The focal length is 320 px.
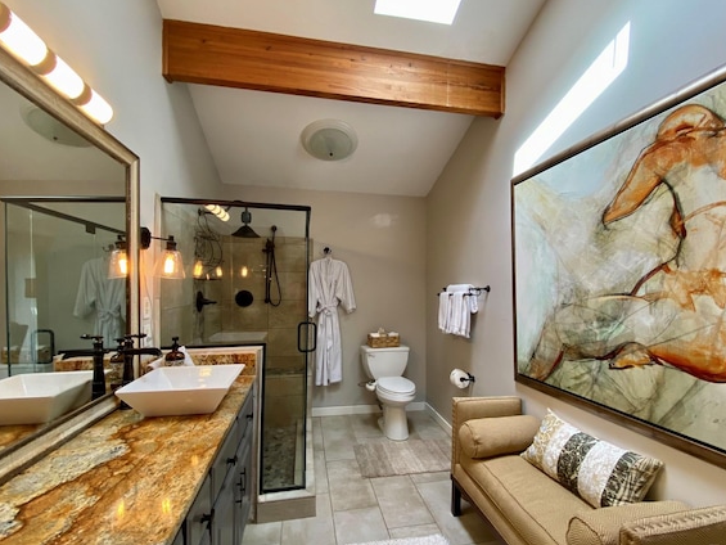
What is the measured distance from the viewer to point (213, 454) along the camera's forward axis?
3.39 ft

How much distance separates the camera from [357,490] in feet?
7.06

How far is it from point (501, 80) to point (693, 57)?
4.35 ft

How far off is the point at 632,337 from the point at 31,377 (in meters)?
2.19

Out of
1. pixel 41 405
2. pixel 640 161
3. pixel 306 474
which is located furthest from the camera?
pixel 306 474

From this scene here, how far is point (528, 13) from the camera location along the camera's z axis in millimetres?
2019

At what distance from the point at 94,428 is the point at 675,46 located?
8.64 feet

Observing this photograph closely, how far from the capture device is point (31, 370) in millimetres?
1011

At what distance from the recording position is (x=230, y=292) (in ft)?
9.59

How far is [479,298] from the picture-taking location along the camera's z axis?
8.32 ft

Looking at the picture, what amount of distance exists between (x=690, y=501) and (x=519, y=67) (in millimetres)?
2450

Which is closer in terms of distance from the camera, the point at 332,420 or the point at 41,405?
the point at 41,405

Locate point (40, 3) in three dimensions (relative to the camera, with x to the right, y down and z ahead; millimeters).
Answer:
(-1042, -868, 1090)

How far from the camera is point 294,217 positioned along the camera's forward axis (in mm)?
2745

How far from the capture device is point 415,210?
3.72m

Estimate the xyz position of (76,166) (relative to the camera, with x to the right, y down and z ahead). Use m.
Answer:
(-1.05, -0.39, 1.21)

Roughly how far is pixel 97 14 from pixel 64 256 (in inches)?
40.8

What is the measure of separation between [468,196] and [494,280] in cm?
84

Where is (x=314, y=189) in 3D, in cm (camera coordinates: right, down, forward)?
(-52, -88, 349)

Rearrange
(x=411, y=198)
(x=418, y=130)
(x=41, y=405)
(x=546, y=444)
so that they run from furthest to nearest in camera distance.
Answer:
1. (x=411, y=198)
2. (x=418, y=130)
3. (x=546, y=444)
4. (x=41, y=405)

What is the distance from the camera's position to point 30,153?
1.01m

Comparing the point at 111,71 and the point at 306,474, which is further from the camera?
the point at 306,474

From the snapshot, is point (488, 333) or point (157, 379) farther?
point (488, 333)
